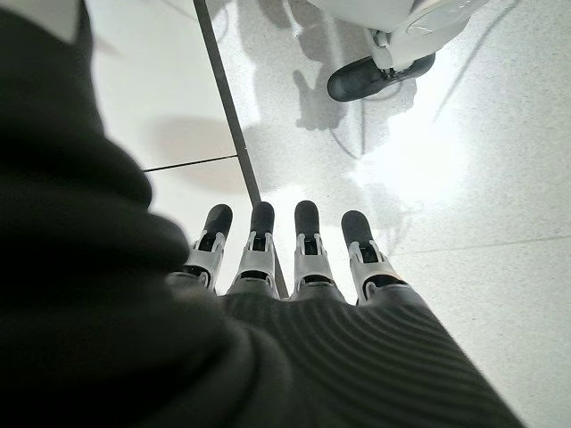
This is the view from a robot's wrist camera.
| the surface at (182,105) range from camera | 421 millimetres. |
| the surface at (130,20) depth | 357 millimetres. |
| lens-to-surface at (480,135) distance | 447 millimetres. |
